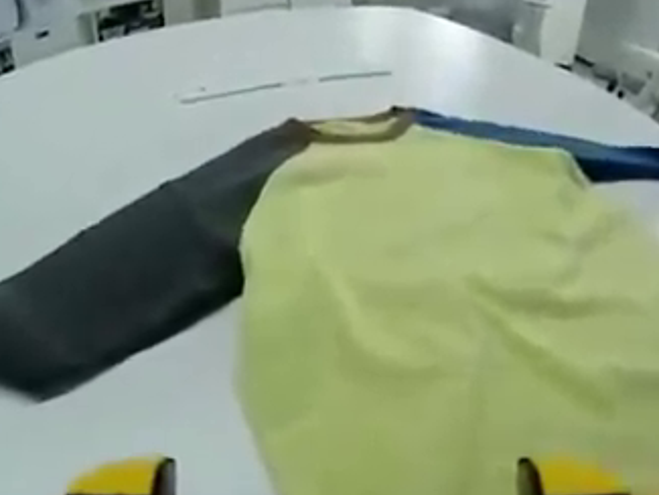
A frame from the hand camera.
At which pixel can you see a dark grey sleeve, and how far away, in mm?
(x=94, y=295), 239 mm

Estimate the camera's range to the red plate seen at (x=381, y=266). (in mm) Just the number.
not in this picture

